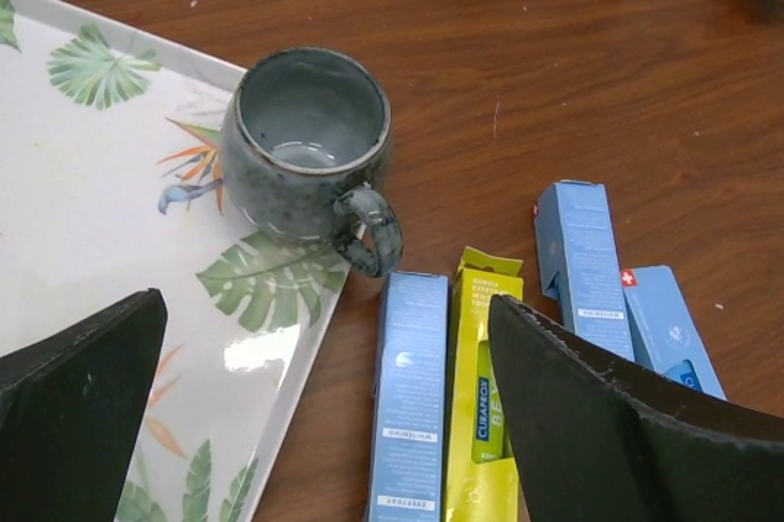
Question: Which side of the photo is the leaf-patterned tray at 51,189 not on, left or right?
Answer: right

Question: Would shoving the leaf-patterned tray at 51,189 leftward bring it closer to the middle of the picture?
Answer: no

